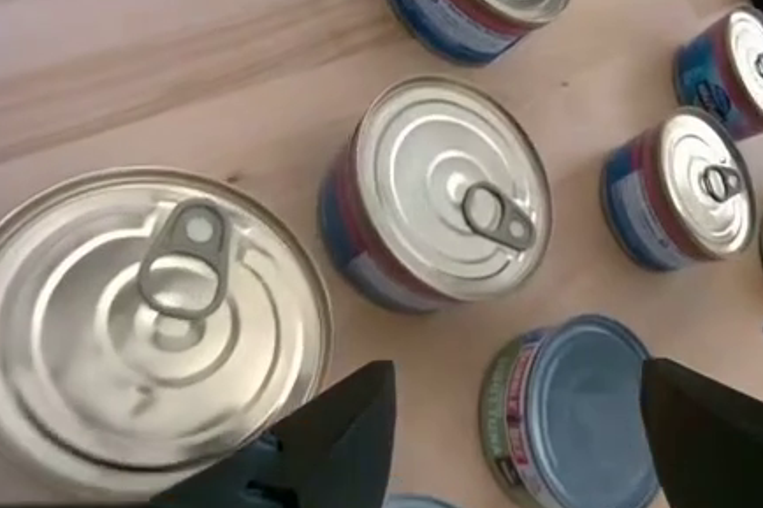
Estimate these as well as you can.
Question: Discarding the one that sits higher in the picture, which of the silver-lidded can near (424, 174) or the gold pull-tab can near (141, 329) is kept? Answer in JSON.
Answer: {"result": "the gold pull-tab can"}

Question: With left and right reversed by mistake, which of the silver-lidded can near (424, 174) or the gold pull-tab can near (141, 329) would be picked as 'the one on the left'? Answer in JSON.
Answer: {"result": "the silver-lidded can"}

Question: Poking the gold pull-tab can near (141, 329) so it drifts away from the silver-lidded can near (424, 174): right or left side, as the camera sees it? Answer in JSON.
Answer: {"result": "right"}

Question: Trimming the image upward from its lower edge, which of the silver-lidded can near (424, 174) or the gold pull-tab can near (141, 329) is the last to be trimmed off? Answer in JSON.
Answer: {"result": "the silver-lidded can"}

